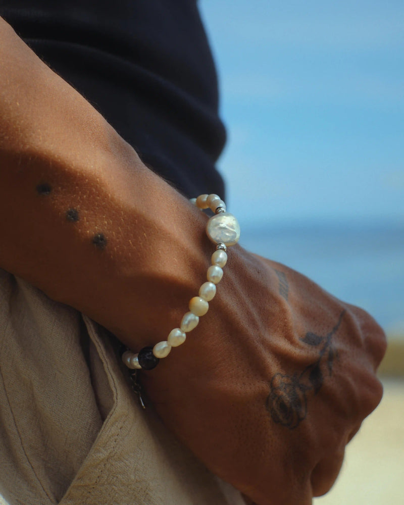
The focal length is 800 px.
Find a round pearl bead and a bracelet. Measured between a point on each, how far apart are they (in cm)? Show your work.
Round pearl bead: pixel (223, 229), depth ≈ 29.9 cm
Bracelet: pixel (197, 304), depth ≈ 28.3 cm
Offset across the image ≈ 2.9 cm
Depth offset = 29.9 - 28.3 = 1.6 cm
Straight-line distance = √(offset across the image² + depth offset²) = √(2.9² + 1.6²) = 3.3 cm
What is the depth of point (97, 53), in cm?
31.9
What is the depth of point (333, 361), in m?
0.34
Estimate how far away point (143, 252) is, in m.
0.28
